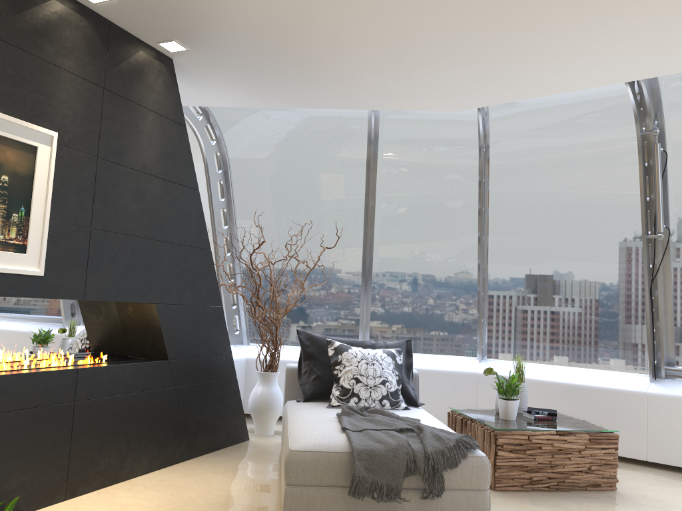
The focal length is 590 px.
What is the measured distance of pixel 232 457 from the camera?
4581 millimetres

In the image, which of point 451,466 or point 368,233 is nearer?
point 451,466

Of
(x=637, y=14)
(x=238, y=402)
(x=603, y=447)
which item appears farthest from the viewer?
(x=238, y=402)

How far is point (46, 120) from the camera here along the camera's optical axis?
327cm

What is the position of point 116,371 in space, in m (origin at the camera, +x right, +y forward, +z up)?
(-1.43, 3.76, -0.74)

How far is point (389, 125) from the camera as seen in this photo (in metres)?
5.94

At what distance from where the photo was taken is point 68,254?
11.2 ft

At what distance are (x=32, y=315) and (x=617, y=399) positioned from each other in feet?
15.3

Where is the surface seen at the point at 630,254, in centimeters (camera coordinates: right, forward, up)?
(265, 541, 1)

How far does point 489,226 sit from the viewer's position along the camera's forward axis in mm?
6176

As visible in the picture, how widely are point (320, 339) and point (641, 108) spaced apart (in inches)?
129

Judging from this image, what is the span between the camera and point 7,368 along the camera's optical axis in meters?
3.25

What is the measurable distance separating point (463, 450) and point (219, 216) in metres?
3.86

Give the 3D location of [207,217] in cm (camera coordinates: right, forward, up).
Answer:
(-138, 611, 39)

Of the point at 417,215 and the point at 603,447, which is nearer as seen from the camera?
the point at 603,447

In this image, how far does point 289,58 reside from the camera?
4.10 metres

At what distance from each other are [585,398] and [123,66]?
15.2ft

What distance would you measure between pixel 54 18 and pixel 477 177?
13.6ft

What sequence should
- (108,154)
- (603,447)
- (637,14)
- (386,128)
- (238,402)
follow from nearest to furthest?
(637,14) → (108,154) → (603,447) → (238,402) → (386,128)

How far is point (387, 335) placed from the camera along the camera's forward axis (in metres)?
6.55

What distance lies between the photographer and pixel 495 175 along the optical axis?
19.8 ft

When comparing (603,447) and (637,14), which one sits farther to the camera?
(603,447)

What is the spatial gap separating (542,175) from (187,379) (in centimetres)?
379
